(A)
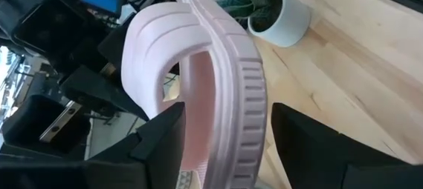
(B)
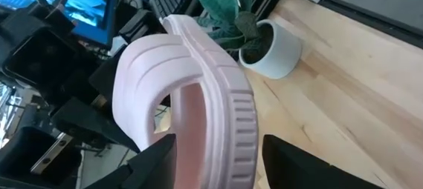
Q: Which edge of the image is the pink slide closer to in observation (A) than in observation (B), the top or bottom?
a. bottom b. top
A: b.
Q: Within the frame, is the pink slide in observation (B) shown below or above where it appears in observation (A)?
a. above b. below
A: b.
